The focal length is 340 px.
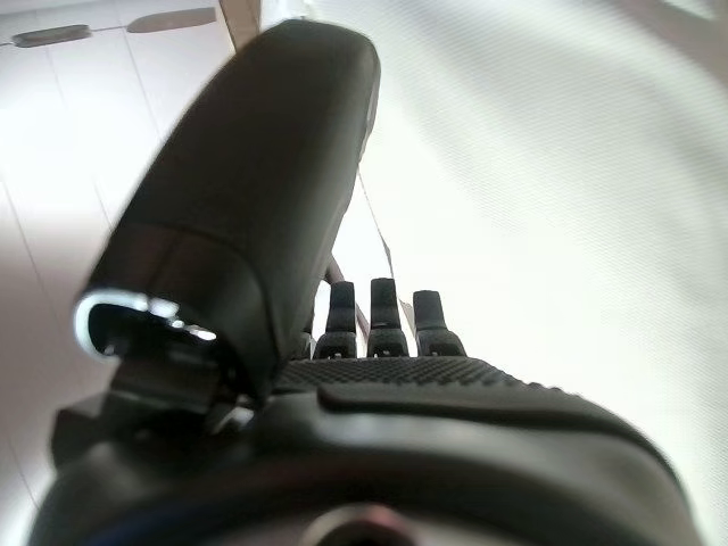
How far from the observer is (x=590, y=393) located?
1.150ft
